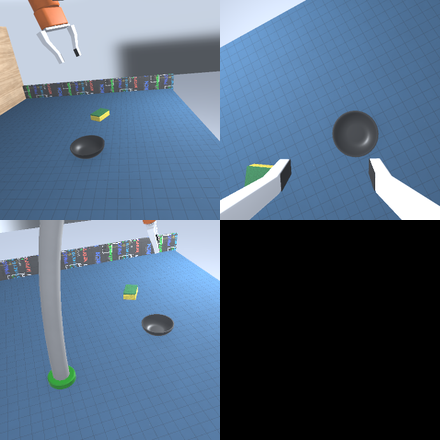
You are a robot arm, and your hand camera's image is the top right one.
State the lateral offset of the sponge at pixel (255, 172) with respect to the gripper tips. left by 23.1 centimetres
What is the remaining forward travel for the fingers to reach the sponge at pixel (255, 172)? 29.2 centimetres
